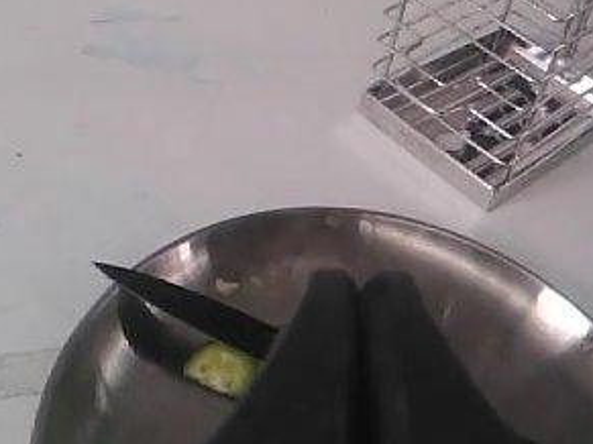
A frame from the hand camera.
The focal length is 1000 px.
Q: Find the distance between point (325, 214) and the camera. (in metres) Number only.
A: 0.483
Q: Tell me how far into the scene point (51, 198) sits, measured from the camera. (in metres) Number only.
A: 0.475
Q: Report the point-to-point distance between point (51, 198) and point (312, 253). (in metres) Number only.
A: 0.123
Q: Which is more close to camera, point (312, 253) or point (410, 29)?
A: point (312, 253)
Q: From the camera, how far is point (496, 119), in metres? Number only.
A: 0.582
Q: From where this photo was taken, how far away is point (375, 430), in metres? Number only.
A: 0.088
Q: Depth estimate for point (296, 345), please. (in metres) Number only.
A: 0.099
